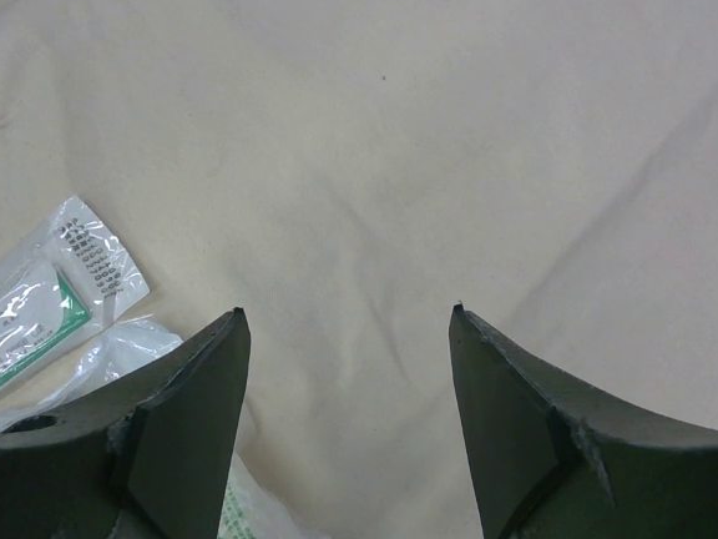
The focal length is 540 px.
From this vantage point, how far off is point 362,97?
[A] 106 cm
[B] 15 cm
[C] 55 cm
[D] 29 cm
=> D
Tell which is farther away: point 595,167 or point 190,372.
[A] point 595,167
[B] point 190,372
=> A
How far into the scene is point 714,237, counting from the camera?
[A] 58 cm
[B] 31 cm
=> B
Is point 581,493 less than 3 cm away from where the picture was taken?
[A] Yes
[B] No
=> B
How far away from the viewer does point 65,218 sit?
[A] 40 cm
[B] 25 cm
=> B
